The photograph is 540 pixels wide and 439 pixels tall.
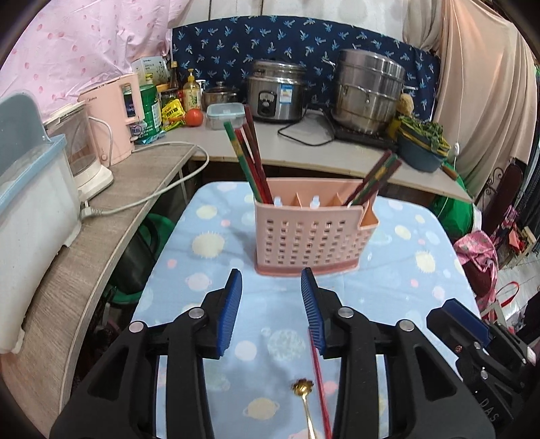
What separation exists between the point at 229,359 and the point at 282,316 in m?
0.10

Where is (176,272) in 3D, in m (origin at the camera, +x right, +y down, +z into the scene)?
(-0.163, 0.092, 0.324)

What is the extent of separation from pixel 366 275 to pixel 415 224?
0.25 metres

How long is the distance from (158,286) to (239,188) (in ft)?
1.00

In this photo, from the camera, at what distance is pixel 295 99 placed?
72.1 cm

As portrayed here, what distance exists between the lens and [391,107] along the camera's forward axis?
0.60 m

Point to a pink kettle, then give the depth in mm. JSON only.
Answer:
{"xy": [116, 114], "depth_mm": 398}

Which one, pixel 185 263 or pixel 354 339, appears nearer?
pixel 354 339

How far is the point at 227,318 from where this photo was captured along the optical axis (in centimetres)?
8.0

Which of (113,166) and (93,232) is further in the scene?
(113,166)

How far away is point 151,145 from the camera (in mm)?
523

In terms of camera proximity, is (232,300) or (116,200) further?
(116,200)

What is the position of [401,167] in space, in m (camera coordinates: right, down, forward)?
(0.469, -0.184, 0.624)

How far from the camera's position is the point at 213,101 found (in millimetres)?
836

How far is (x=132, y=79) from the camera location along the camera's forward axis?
0.37m

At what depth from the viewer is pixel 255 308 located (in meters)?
0.29

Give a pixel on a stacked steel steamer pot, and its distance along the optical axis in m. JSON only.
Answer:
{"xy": [367, 88], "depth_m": 0.555}

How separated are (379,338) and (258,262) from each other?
0.889 feet

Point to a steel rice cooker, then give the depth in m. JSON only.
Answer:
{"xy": [275, 89], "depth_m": 0.668}

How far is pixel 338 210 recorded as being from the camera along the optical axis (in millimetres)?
244
